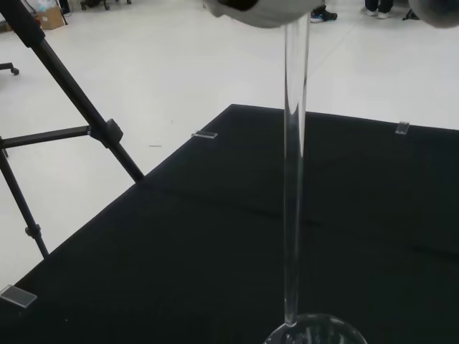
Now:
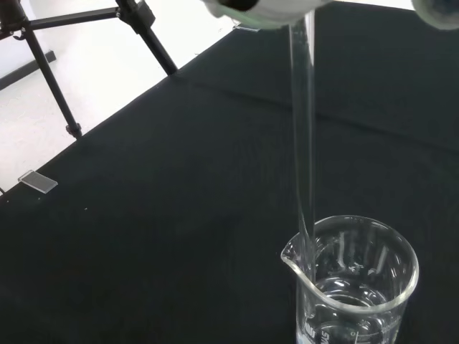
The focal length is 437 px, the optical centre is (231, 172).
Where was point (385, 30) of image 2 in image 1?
[322, 134]
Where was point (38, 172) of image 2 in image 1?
[16, 286]
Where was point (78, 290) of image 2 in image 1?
out of view
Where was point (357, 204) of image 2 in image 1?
[316, 296]
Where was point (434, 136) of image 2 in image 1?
[373, 228]
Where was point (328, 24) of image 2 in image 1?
[274, 130]
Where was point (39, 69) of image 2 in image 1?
out of view
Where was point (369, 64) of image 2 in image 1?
[312, 165]
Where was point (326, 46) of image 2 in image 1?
[274, 150]
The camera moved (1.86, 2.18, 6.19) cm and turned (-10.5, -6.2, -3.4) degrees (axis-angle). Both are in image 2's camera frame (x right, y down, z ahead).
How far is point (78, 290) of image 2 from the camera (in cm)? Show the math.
Same point in image 1: out of view, so can't triangulate
Estimated depth ≈ 36.4 cm
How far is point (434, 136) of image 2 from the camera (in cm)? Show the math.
Same point in image 1: (373, 228)
Lens distortion: small
Without the rotation = (373, 228) rotated by (10.5, 6.2, 3.4) degrees = (425, 158)
Disparity in y = 158 - 136 = 22 px
Pixels from centre = 158 - 172 = -14 px
Depth = (focal length · move down - pixels from centre · move ahead) / disparity = (437 · 2.18 - (-14) · 6.19) / 22 = (952.66 - (-86.66)) / 22 = 1039.32 / 22 = 47.2 cm
